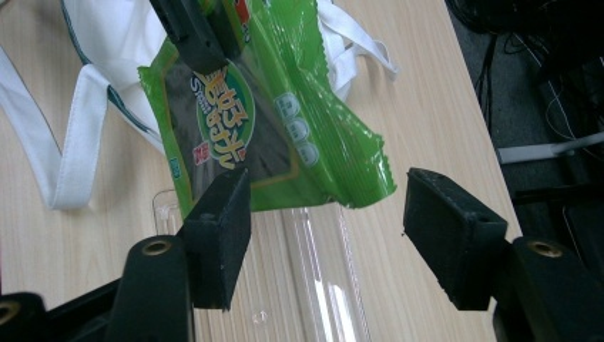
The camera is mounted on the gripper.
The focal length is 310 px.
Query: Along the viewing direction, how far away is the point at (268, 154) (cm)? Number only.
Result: 14.6
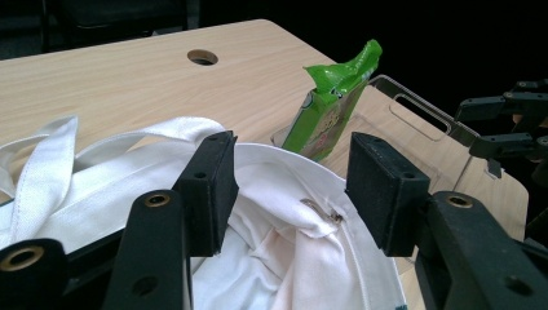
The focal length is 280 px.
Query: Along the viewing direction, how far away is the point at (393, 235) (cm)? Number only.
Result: 8.5
